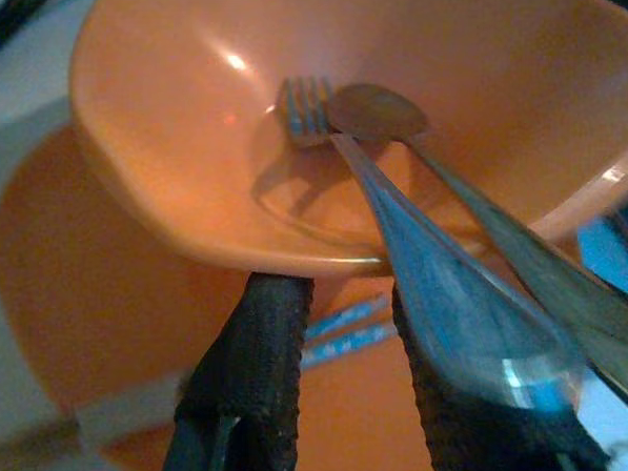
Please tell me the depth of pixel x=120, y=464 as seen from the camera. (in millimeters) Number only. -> 137
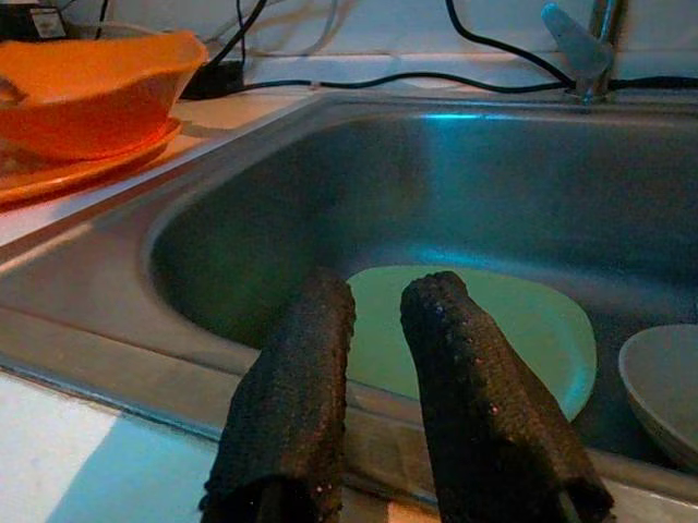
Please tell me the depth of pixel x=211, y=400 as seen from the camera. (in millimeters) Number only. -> 111
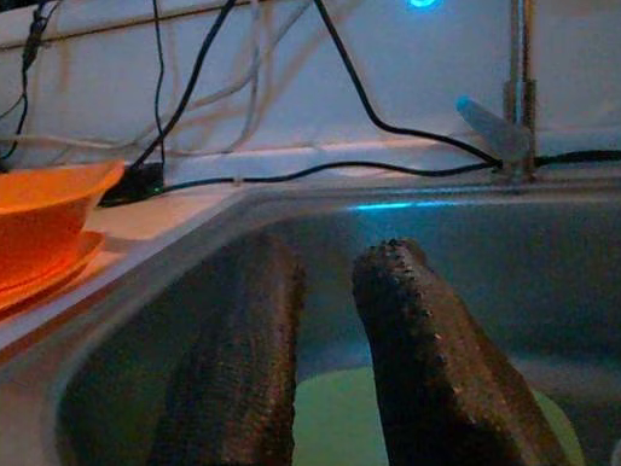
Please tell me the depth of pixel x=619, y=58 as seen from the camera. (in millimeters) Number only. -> 431
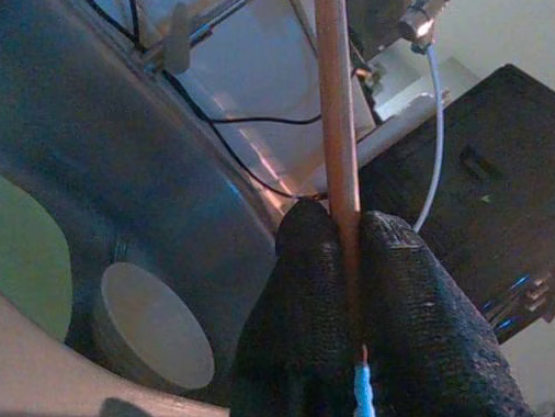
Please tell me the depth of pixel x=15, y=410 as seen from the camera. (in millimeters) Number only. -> 107
